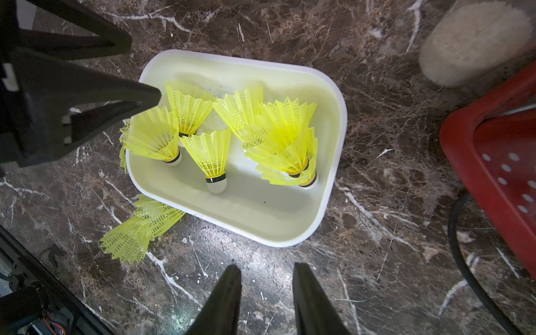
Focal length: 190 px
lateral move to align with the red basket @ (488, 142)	right by 17.4 cm
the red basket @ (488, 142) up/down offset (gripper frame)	up by 3.7 cm
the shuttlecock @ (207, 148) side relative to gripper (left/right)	left
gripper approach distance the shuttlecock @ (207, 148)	14.2 cm
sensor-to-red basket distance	14.8 cm
